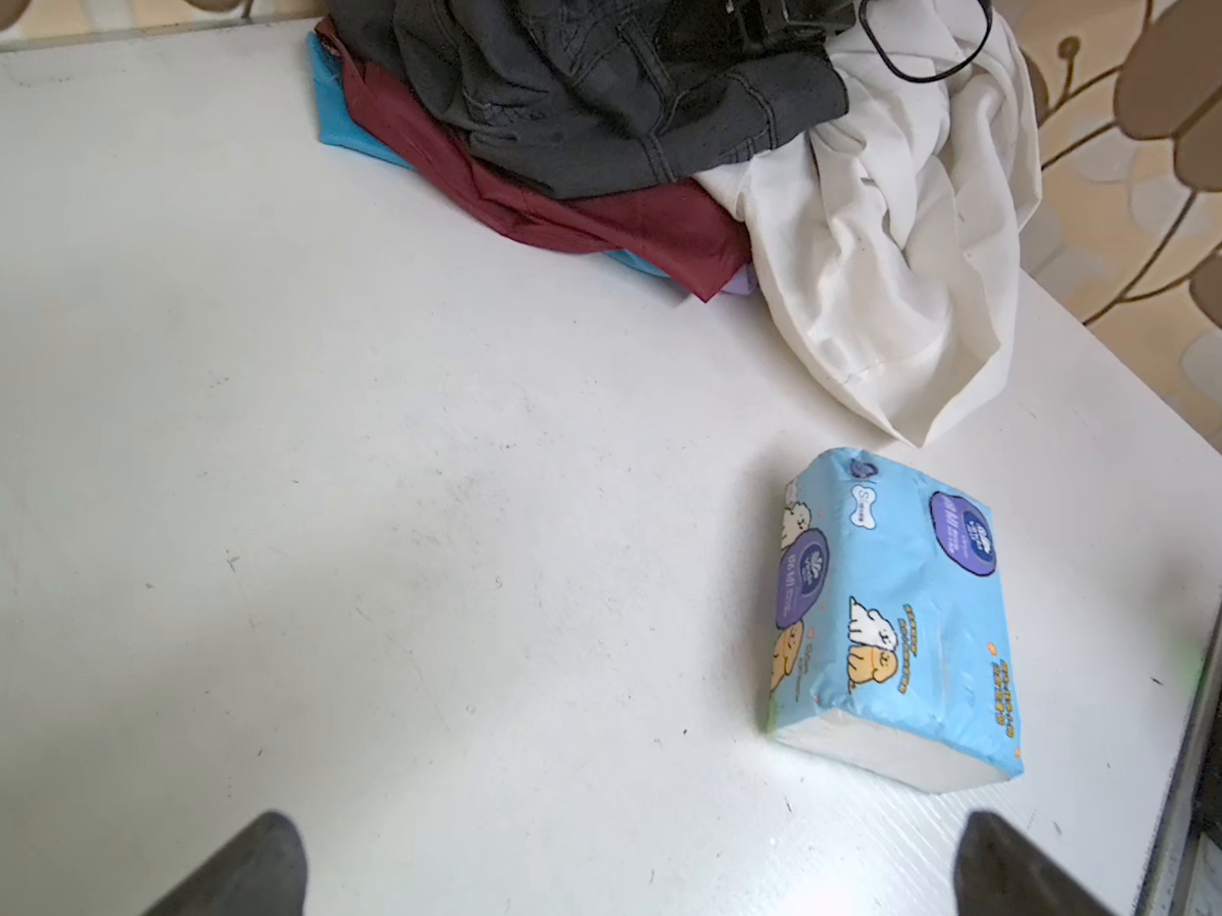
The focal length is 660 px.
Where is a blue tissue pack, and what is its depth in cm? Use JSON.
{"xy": [893, 666], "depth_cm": 27.6}
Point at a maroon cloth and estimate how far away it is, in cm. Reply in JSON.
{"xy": [670, 225], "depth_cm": 44.1}
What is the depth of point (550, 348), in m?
0.384
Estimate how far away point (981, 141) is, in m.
0.423
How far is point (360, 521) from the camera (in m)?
0.297
